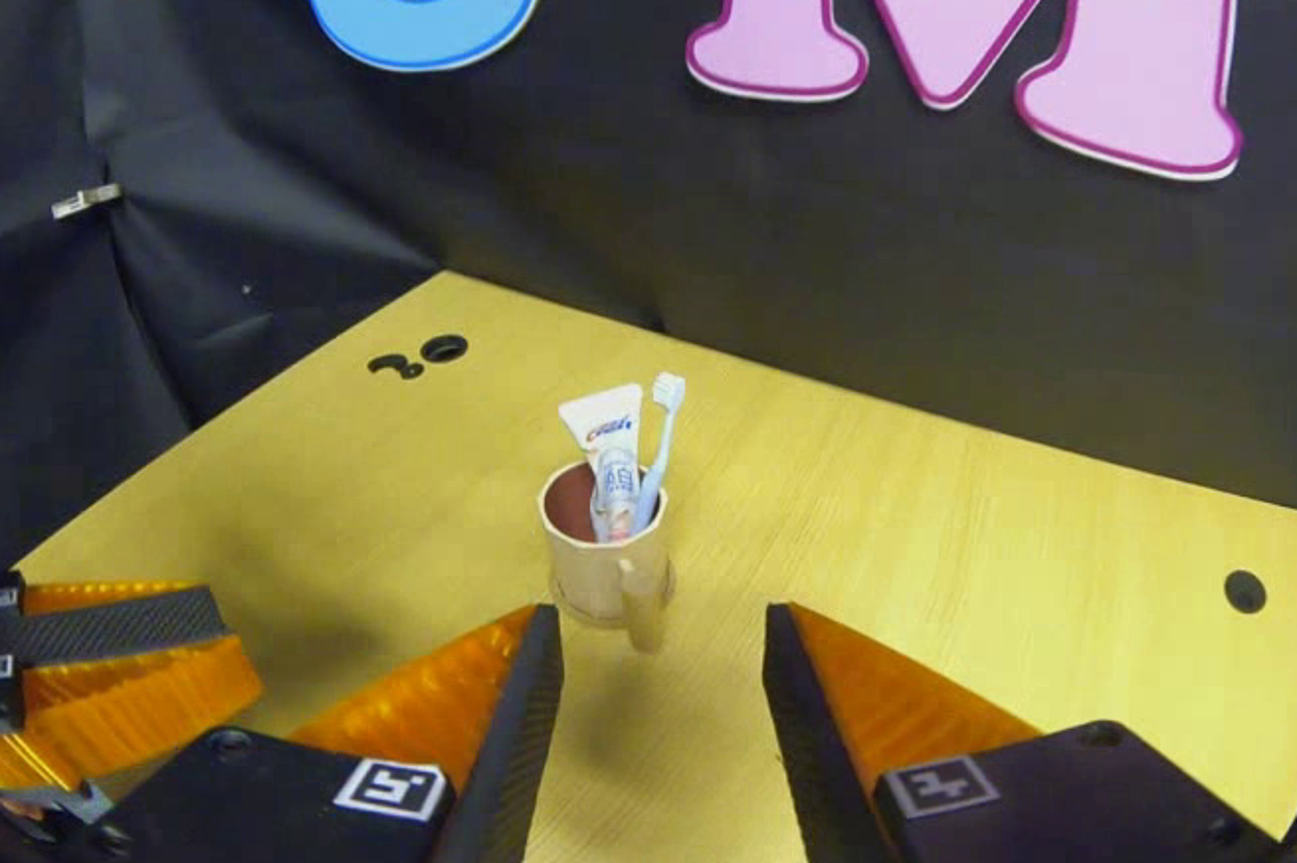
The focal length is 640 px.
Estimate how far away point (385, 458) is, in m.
0.54
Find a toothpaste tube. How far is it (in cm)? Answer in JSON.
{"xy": [597, 414], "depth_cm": 36.3}
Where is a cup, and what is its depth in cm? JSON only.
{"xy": [614, 576], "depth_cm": 36.8}
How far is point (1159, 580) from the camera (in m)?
0.36
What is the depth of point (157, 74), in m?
0.59
